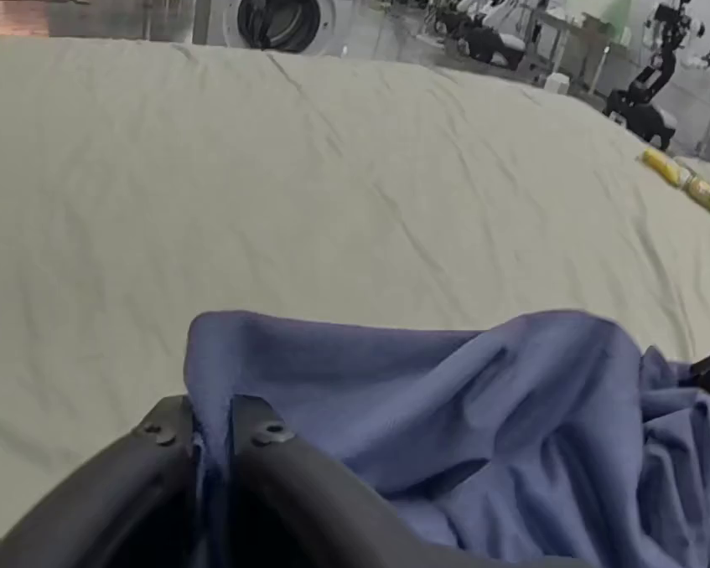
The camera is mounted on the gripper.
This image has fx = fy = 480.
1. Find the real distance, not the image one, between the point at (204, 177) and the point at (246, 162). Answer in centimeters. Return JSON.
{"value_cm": 6.1}
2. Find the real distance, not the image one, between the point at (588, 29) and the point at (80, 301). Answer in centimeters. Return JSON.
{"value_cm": 563.9}
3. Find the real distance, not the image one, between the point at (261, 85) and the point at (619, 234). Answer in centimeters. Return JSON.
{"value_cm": 57.7}
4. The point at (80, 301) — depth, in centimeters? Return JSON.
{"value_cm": 27.6}
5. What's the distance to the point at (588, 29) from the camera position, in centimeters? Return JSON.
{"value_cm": 439.4}
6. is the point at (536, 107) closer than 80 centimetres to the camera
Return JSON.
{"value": false}
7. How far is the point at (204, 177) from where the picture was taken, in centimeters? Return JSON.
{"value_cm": 43.3}
